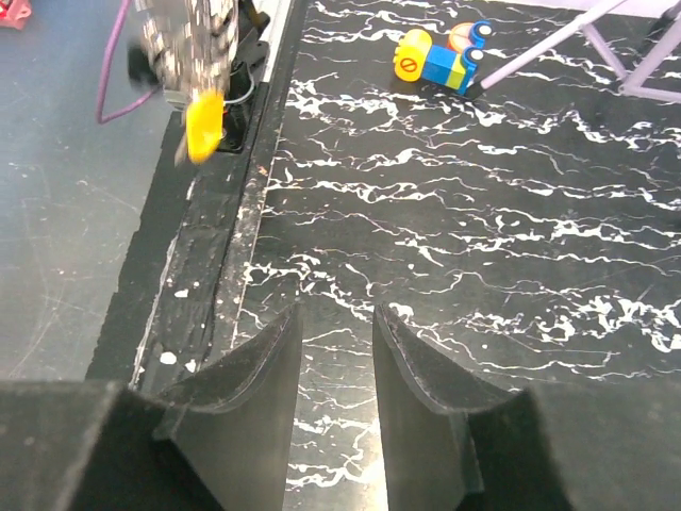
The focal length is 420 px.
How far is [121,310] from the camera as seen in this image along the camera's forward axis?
19.35 inches

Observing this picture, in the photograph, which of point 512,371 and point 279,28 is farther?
point 279,28

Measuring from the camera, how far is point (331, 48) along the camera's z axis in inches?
24.97

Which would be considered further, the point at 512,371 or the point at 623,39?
the point at 623,39

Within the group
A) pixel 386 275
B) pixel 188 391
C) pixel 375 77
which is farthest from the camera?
pixel 375 77

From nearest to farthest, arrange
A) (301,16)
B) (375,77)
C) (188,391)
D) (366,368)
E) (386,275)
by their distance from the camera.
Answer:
(188,391)
(366,368)
(386,275)
(375,77)
(301,16)

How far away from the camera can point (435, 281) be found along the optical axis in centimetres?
50.7

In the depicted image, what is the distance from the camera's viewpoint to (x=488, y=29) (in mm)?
574

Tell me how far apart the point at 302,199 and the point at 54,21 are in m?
0.511

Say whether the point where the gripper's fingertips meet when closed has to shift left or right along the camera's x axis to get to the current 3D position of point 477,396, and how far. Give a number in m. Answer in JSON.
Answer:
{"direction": "right", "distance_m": 0.025}

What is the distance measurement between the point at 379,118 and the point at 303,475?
461 millimetres

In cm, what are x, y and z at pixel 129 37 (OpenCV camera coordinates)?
(-32.9, -34.5, 64.1)

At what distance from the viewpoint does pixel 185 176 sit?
21.91 inches

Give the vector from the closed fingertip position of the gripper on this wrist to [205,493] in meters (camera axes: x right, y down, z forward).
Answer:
(-0.017, 0.012, -0.094)

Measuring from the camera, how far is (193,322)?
492mm

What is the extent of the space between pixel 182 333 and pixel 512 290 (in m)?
0.397

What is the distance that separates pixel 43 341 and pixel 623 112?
0.824 meters

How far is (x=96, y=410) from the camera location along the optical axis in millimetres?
32

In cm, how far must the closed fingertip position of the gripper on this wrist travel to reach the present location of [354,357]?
34.0

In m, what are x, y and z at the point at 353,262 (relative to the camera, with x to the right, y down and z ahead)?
(0.016, 0.003, 0.515)

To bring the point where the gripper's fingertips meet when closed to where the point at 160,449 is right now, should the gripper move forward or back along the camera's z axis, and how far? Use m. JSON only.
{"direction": "back", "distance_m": 0.107}

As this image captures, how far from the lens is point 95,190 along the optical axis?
54.8 centimetres

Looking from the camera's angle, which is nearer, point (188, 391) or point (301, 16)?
point (188, 391)

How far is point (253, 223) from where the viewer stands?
0.536m

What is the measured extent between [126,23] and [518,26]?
620 mm

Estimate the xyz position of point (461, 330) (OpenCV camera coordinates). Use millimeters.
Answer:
(140, 83, 487)

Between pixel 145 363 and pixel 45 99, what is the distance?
1.401ft
